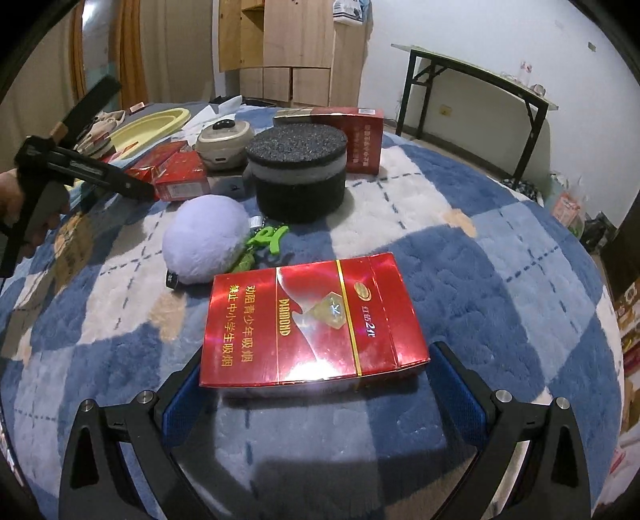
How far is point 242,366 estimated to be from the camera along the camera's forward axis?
9.1 cm

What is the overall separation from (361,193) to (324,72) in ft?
6.049

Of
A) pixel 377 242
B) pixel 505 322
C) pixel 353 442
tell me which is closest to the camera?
pixel 353 442

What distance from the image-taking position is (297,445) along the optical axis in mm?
92

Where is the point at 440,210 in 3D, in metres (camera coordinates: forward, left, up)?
(0.185, -0.098, 0.052)

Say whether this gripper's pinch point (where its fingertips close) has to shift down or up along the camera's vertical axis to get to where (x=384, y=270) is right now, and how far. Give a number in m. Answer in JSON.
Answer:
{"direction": "up", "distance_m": 0.038}

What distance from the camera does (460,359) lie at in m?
0.112

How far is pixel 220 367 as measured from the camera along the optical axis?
90mm

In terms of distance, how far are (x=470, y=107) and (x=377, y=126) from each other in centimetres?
184.8

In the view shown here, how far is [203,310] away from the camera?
13.8 cm

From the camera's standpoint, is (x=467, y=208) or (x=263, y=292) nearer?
(x=263, y=292)

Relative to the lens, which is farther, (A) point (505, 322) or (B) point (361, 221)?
(B) point (361, 221)

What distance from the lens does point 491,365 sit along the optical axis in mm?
107

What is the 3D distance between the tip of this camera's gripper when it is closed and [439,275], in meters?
0.083

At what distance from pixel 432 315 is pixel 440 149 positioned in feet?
6.363

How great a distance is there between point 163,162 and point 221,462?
306 mm

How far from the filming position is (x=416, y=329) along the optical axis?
0.323ft

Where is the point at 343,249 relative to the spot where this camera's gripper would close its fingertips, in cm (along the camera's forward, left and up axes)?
(3.2, -1.3, 5.2)

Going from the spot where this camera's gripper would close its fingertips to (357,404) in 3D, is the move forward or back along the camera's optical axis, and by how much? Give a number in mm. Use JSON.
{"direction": "back", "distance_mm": 26}

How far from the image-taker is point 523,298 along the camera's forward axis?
129 millimetres

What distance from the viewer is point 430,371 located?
0.336 feet

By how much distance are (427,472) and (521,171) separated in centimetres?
158.0

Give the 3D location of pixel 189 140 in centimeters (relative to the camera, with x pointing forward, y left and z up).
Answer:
(29.5, 19.7, 20.0)

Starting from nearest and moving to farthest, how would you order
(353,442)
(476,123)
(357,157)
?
1. (353,442)
2. (357,157)
3. (476,123)

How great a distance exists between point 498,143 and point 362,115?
1.874 m

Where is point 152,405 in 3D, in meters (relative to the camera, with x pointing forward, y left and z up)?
(0.060, 0.057, -0.044)

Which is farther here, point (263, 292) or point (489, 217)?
point (489, 217)
